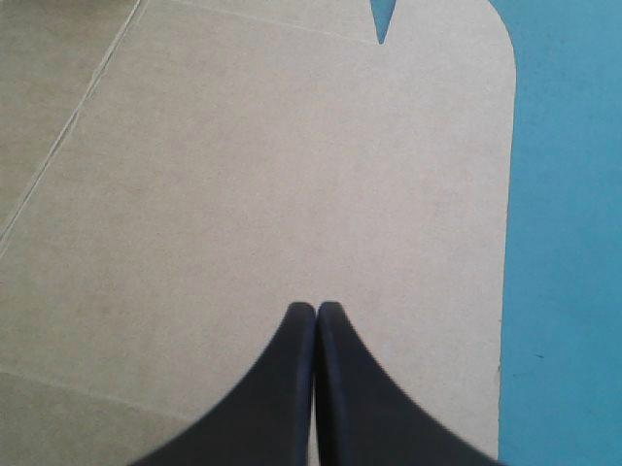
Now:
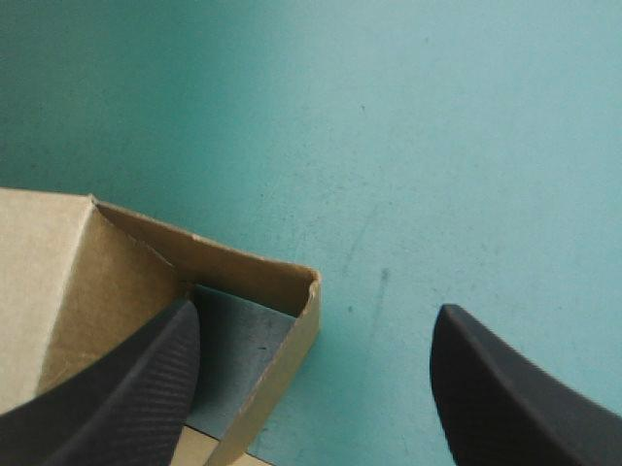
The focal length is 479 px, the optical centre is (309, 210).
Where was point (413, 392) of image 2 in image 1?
[477, 144]
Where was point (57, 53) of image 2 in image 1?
out of view
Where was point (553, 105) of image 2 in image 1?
out of view
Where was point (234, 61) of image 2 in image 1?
out of view
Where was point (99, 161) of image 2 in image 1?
out of view
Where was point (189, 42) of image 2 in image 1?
out of view
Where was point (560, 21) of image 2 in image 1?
out of view
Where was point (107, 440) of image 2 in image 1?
on the gripper
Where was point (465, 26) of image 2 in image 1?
out of view
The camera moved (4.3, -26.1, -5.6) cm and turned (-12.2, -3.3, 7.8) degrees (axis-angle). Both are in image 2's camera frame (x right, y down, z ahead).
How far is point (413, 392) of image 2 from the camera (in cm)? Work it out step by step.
Same point in image 1: (477, 144)
Lens distortion: small
Corrected for the turn = (477, 144) rotated by (12.2, 3.3, -7.8) degrees = (501, 6)
Shift in y = 6 - 392 = -386 px
Pixels from centre = 6 - 210 = -204 px
Depth = (focal length × move down - pixels from centre × move ahead) / shift = (479 × (-26.1) - (-204) × (-5.6)) / (-386) = (-12501.9 - 1142.4) / (-386) = -13644.3 / (-386) = 35.3 cm
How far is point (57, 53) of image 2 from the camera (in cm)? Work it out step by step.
Same point in image 1: out of view, so can't triangulate
Estimated depth ≈ 44.0 cm
